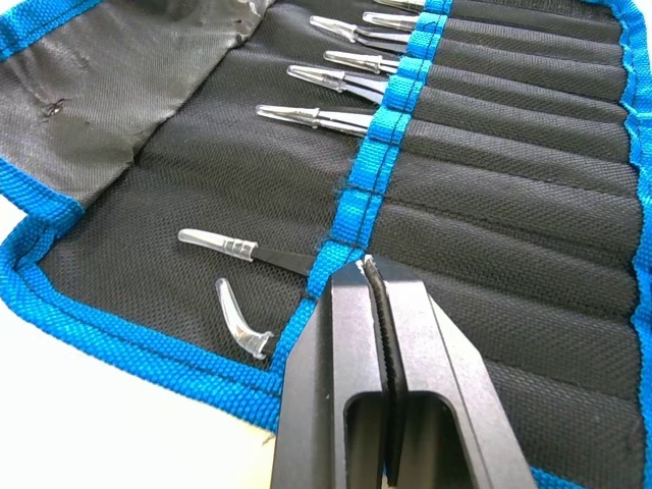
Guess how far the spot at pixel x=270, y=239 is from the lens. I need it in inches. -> 5 in
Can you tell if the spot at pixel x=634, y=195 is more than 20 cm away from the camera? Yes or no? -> No
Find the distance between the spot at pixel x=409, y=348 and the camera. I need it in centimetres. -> 6 cm
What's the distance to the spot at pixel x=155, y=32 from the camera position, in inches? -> 7 in
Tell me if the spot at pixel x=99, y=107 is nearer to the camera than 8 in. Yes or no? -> Yes
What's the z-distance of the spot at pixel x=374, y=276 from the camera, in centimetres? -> 8 cm
